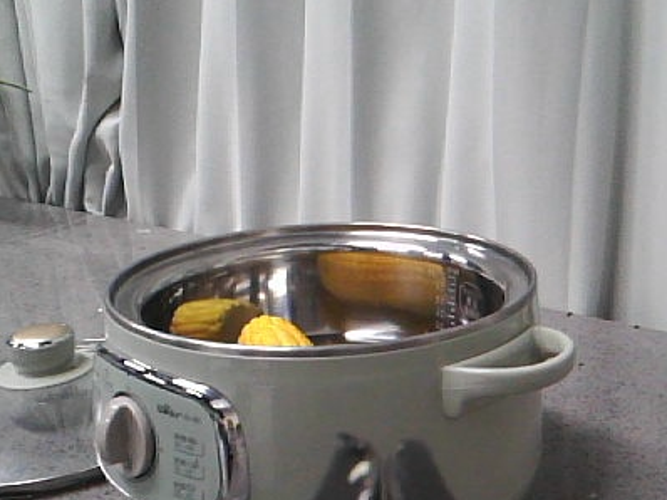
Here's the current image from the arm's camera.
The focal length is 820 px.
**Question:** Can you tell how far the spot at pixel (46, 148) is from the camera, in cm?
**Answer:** 132.9 centimeters

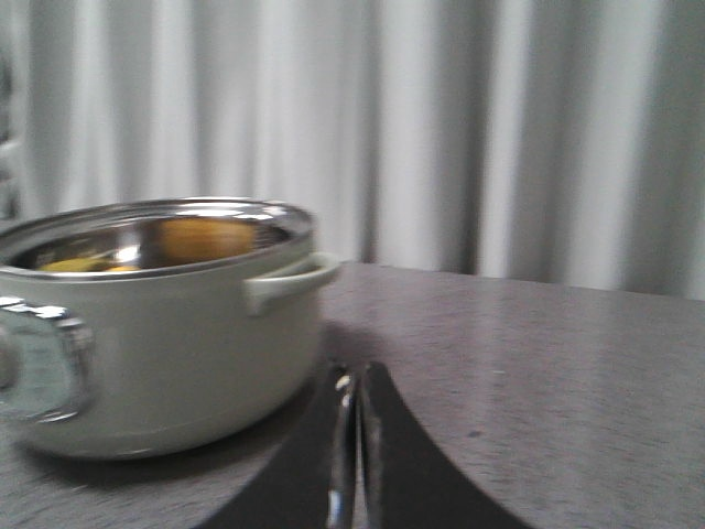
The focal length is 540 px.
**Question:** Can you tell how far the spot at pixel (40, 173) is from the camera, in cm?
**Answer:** 98.4 centimeters

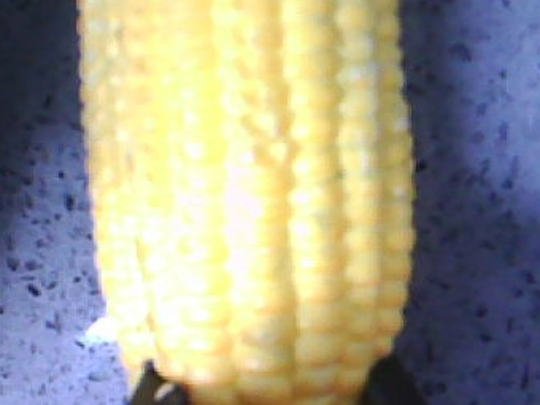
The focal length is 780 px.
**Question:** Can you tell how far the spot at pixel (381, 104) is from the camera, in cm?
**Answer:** 9.7 centimeters

